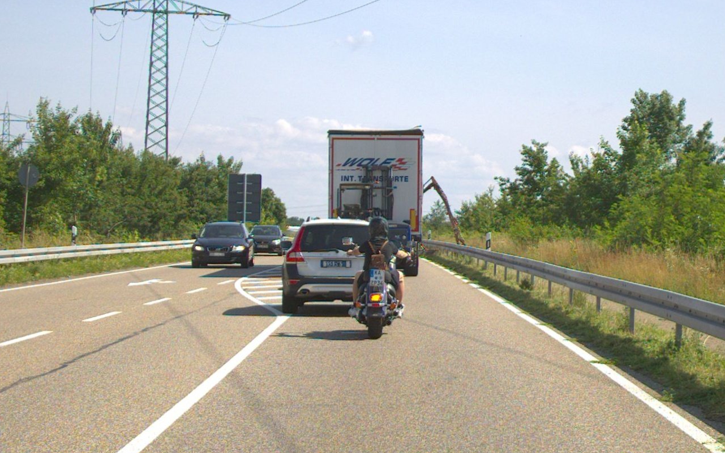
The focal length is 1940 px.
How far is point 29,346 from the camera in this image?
22639 mm

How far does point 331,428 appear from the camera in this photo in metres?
14.1

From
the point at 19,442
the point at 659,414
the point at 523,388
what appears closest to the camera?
the point at 19,442

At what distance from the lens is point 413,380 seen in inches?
730

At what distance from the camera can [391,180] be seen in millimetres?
52680

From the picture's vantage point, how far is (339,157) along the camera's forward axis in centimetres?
5265

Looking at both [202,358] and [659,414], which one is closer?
[659,414]

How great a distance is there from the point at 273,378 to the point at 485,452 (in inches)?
238

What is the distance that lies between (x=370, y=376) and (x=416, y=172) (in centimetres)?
3402

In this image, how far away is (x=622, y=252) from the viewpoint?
5364 cm

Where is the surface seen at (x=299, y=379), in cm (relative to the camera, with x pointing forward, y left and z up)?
(1866, 61, -146)

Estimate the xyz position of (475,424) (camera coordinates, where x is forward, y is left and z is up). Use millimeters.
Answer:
(14513, -849, -1475)

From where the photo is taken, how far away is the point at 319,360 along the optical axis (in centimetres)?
2097

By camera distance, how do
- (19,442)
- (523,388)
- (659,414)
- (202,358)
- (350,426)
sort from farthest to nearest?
1. (202,358)
2. (523,388)
3. (659,414)
4. (350,426)
5. (19,442)

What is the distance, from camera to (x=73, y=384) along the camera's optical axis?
17.6m

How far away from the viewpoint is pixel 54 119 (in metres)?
77.4

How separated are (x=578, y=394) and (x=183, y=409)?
3686mm

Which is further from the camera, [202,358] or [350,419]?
[202,358]

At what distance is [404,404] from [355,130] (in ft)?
121

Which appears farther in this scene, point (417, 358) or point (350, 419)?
point (417, 358)

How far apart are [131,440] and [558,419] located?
3.50 m

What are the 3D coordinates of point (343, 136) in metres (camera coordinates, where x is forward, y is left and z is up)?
(52.66, 0.52, 2.43)

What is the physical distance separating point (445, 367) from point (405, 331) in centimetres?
662
